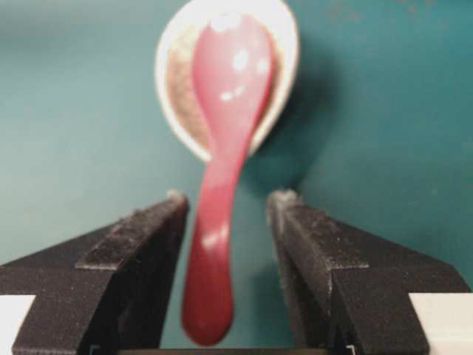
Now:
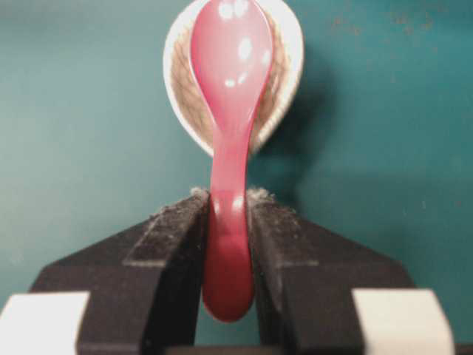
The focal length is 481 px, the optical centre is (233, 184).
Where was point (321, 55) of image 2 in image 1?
[319, 44]
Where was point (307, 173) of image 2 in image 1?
[309, 168]
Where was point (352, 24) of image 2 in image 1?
[351, 10]
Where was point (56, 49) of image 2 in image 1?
[56, 58]
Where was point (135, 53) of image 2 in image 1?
[132, 57]
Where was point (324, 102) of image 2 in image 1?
[324, 93]
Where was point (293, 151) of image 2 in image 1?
[293, 146]
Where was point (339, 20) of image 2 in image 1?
[337, 6]
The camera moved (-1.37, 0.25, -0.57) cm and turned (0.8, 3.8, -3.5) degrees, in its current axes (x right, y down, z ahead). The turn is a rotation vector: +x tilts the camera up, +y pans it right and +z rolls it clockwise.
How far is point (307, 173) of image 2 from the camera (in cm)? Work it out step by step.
Match in image 1: (309, 168)
Lens distortion: small
With the camera's turn undone = (309, 168) rotated by (-0.8, -3.8, 3.5) degrees = (277, 178)
Disparity in x = 277 − 307 = -30 px
Pixels from centre = 277 − 233 = 44 px
Depth = (focal length × move right − pixels from centre × move ahead) ÷ disparity = (481 × (-1.37) − 44 × (-0.57)) ÷ (-30) = (-658.97 − (-25.08)) ÷ (-30) = -633.89 ÷ (-30) = 21.1 cm
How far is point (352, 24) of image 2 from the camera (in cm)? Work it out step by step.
Match in image 1: (351, 10)
Lens distortion: small
With the camera's turn undone = (351, 10) rotated by (-0.8, -3.8, 3.5) degrees = (327, 26)
Disparity in x = 327 − 352 = -25 px
Pixels from centre = 327 − 233 = 94 px
Depth = (focal length × move right − pixels from centre × move ahead) ÷ disparity = (481 × (-1.37) − 94 × (-0.57)) ÷ (-25) = (-658.97 − (-53.58)) ÷ (-25) = -605.39 ÷ (-25) = 24.2 cm
